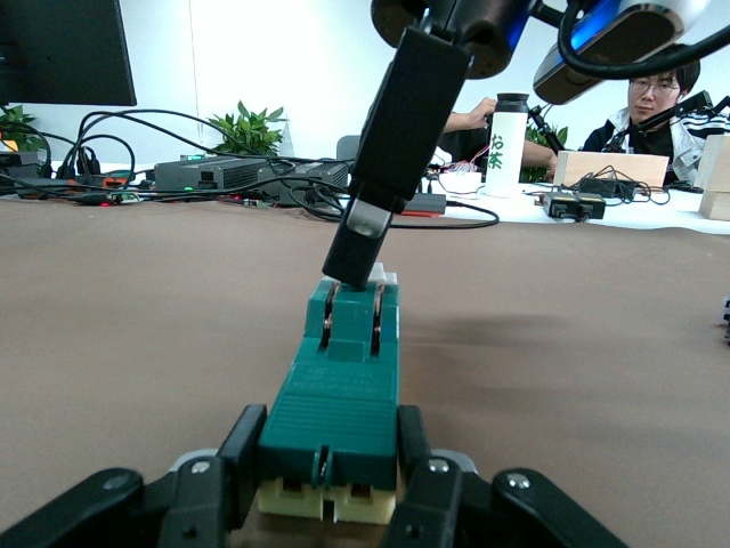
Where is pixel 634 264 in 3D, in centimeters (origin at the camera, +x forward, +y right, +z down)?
(45.5, 27.6, -1.6)

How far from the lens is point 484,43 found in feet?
0.654

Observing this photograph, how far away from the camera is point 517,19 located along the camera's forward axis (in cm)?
19.7

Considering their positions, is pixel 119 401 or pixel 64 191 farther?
pixel 64 191

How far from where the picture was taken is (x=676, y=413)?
208mm

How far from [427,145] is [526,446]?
0.430 feet

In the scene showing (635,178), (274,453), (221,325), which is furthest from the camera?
(635,178)

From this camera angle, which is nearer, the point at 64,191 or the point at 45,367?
the point at 45,367

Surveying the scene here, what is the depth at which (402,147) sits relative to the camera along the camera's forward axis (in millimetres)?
180

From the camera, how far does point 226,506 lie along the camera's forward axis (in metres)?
0.105

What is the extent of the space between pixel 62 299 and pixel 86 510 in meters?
0.265

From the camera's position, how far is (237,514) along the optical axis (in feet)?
0.409

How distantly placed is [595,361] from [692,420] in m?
0.057

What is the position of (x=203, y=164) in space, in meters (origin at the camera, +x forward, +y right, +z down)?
(0.740, -0.276, -0.192)

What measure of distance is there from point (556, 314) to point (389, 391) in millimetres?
206

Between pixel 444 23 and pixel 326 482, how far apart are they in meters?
0.190

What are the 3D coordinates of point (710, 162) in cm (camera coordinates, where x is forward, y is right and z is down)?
(80.2, 62.6, -21.3)

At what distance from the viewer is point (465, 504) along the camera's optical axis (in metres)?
0.107

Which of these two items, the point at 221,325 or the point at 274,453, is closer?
the point at 274,453

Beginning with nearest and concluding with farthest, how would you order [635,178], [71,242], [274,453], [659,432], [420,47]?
1. [274,453]
2. [420,47]
3. [659,432]
4. [71,242]
5. [635,178]

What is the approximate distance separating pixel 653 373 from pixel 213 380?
0.778 ft

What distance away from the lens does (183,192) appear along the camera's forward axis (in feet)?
2.249

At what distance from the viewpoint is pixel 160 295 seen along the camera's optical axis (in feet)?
1.074
